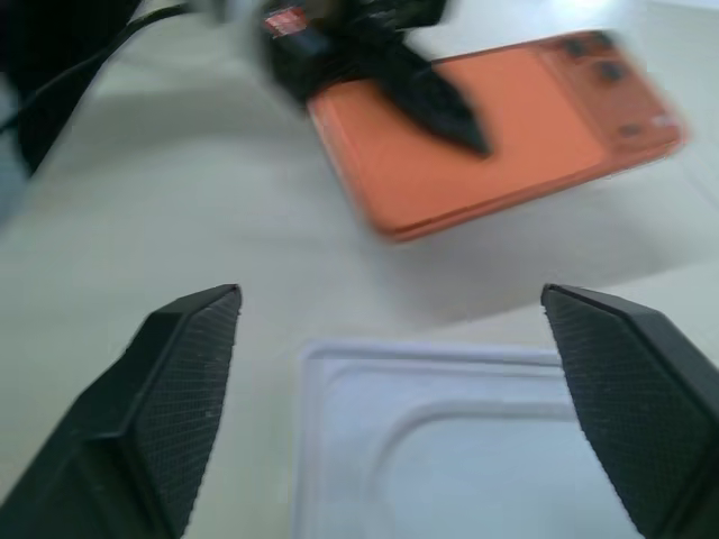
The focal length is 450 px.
The depth of the point at 358,362 is 186 millimetres.
The distance between the lens and the point at 569,127 is 200 millimetres.
Of the two, the point at 130,460 and the point at 338,48, the farther is the point at 338,48.
Relative to the camera, the point at 621,72 sits at a depth of 222 millimetres.
Along the camera's viewing axis, the point at 182,402 is 69 millimetres out.
The point at 171,348 sits 67 millimetres from the camera.
